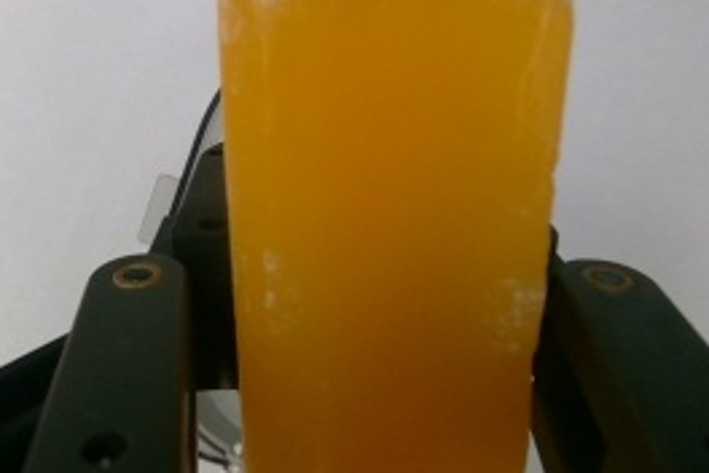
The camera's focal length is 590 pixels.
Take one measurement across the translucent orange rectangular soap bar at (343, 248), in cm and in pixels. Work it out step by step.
Physical size ≈ 3.9 cm
Edge pixels: (232, 248), (546, 248)
Size in pixels = 546 − 232 = 314 px
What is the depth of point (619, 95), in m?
0.211
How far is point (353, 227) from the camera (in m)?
0.069
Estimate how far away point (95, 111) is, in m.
0.242
